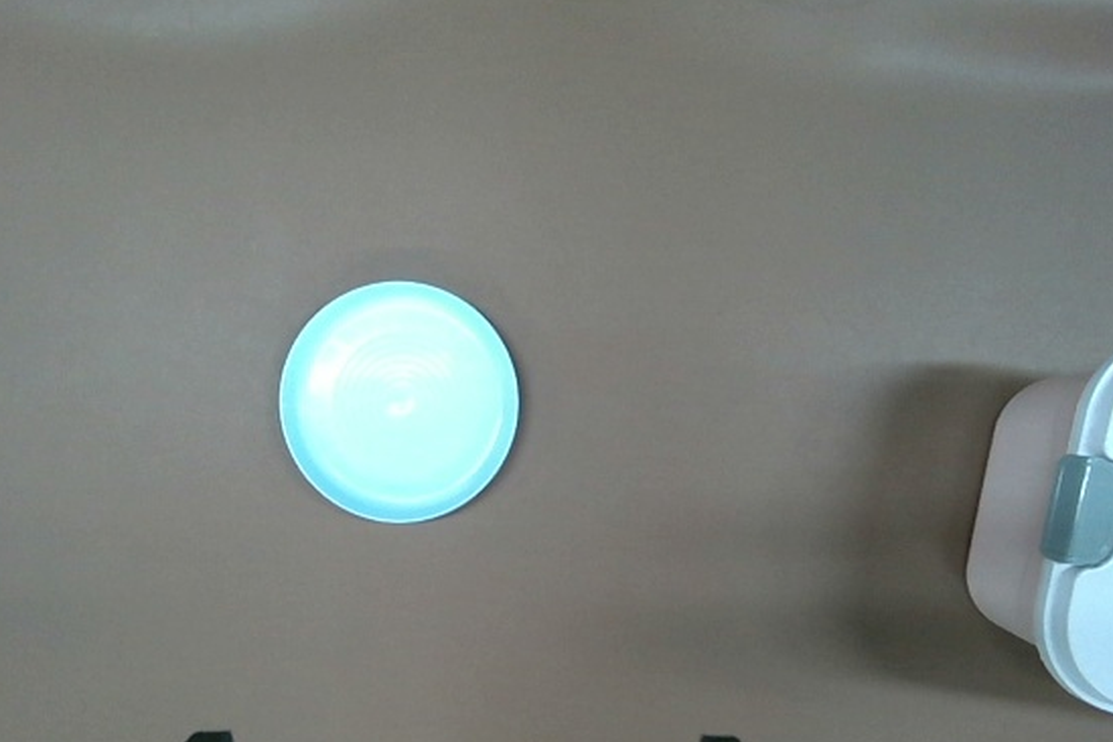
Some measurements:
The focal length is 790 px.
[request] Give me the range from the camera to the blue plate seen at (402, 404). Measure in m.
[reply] Depth: 0.619 metres.
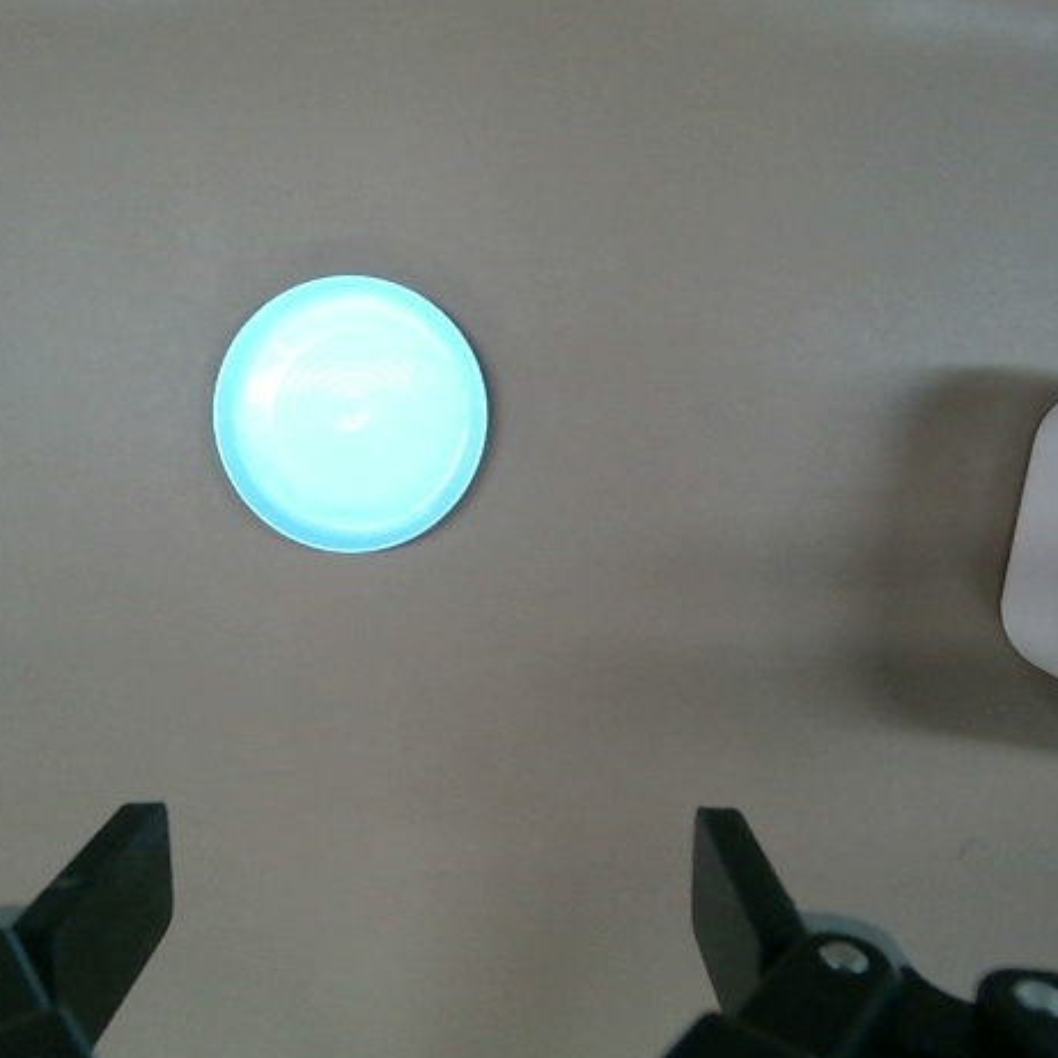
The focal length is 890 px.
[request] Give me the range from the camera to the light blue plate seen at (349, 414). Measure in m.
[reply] Depth: 0.611 metres.
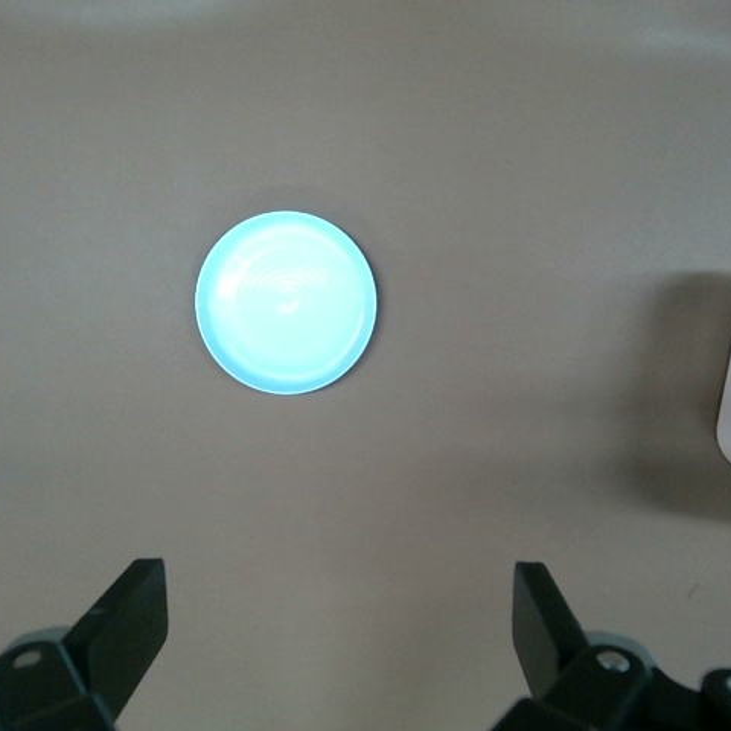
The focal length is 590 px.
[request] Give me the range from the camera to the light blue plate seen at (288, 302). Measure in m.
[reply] Depth: 0.613 metres.
